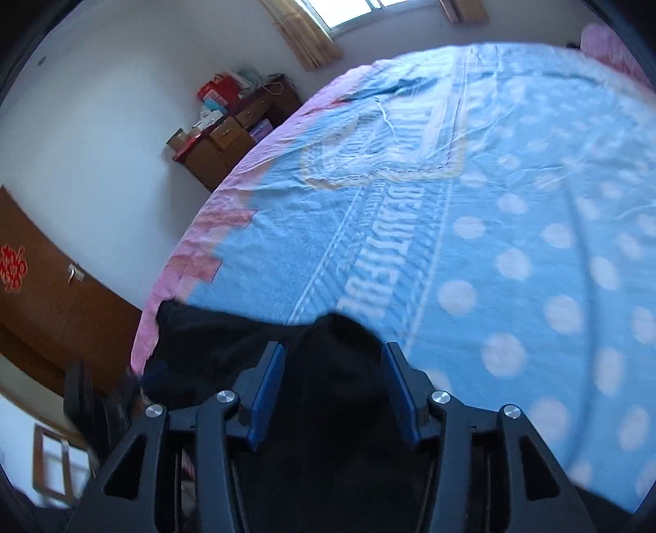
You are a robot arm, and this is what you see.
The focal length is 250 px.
(1) Estimate how far from the lens the spot at (510, 112) is.
Options: 13.0 cm | 24.2 cm
Solution: 24.2 cm
(2) Estimate how far from the lens the spot at (367, 72) is.
Options: 75.9 cm | 40.9 cm
Solution: 75.9 cm
(3) Estimate how far from the lens the spot at (242, 439) is.
Options: 11.9 cm | 6.2 cm | 22.9 cm | 44.0 cm
Solution: 6.2 cm
(4) Estimate how far from the lens the spot at (320, 286) is.
Options: 17.0 cm | 25.2 cm
Solution: 25.2 cm
